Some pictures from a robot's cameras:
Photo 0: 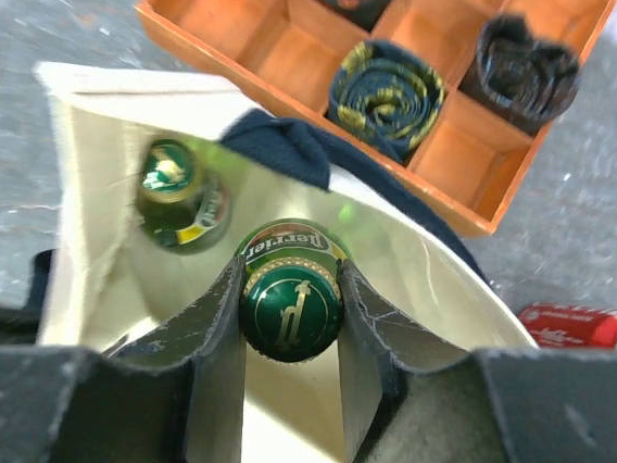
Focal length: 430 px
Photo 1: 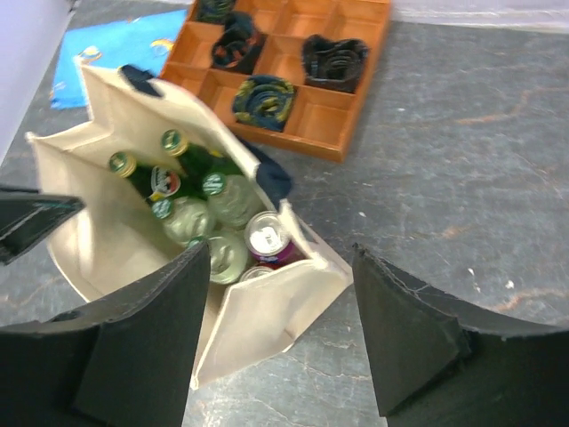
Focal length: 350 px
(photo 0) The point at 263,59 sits 38.6 cm from the camera.
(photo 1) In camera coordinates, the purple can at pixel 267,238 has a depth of 40.6 cm.
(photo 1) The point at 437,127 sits 51.2 cm from the camera.
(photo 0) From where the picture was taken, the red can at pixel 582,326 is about 31.1 cm away.
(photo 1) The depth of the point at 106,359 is 6.2 cm.
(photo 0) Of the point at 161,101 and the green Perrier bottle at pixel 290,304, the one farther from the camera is the point at 161,101.
